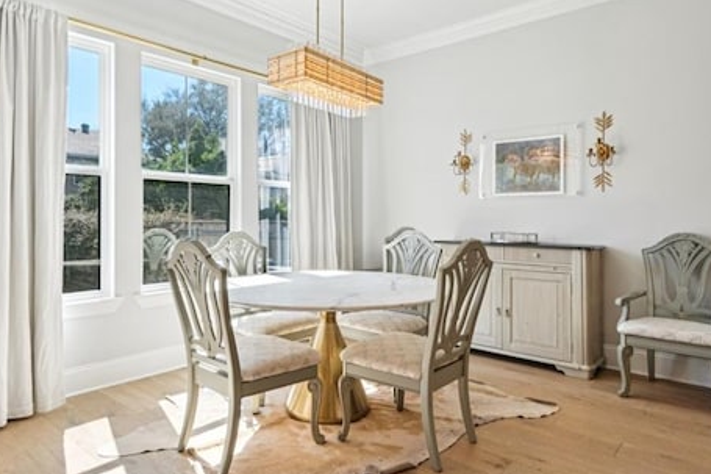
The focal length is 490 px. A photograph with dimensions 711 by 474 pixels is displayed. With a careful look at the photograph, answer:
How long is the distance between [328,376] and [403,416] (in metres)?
0.48

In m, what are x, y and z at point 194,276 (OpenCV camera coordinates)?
(-0.74, 0.18, 2.22)

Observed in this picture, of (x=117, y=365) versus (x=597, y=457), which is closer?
(x=597, y=457)

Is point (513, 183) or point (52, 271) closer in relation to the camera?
point (52, 271)

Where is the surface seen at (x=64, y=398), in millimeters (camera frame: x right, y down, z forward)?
(-1765, 972, 2979)

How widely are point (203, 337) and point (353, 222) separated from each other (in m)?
3.06

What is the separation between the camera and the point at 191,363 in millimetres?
2391

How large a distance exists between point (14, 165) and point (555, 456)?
10.7ft

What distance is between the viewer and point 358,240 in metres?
5.29

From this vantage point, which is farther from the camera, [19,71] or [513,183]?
[513,183]

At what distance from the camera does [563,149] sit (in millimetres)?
3941

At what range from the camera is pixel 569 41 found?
387cm

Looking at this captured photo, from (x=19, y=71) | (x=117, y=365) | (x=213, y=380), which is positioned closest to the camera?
(x=213, y=380)

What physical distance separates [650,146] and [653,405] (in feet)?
5.93

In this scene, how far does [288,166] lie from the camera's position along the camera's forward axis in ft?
14.8

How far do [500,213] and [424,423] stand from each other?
2538 millimetres

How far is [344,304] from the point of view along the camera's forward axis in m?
2.25

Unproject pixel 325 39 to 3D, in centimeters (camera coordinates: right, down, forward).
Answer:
(-29, -194, 469)

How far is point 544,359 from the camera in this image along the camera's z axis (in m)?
3.69

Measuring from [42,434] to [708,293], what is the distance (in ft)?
13.6

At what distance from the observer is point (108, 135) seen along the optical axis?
3311 mm

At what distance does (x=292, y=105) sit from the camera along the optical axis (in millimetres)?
4412

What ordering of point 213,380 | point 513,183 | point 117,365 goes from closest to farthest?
point 213,380 → point 117,365 → point 513,183
